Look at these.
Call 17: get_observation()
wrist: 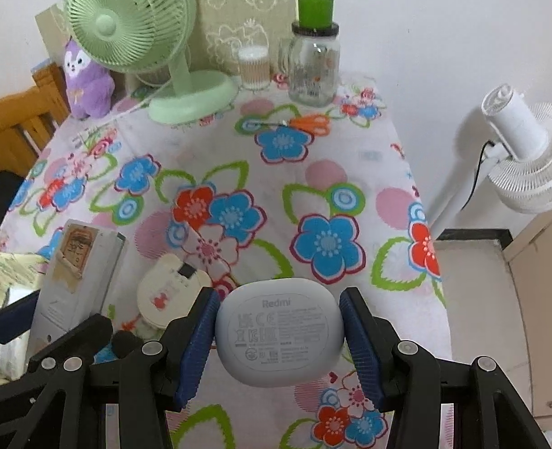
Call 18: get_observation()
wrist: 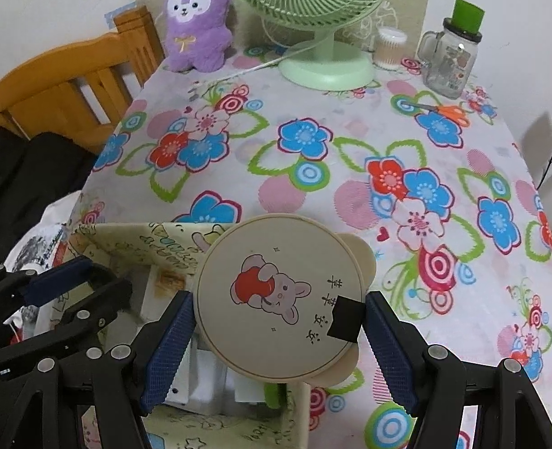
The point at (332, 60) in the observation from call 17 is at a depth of 370mm.
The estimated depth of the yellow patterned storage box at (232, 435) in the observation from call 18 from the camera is 139mm.
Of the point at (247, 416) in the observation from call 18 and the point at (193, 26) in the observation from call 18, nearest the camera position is the point at (247, 416) in the observation from call 18.
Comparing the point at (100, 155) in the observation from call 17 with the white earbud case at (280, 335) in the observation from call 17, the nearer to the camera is the white earbud case at (280, 335) in the observation from call 17.
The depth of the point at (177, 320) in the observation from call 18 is 94mm.
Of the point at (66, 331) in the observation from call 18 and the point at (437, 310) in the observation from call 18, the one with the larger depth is the point at (437, 310) in the observation from call 18.
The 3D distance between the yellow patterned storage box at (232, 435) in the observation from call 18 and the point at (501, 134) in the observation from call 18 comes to 565mm.
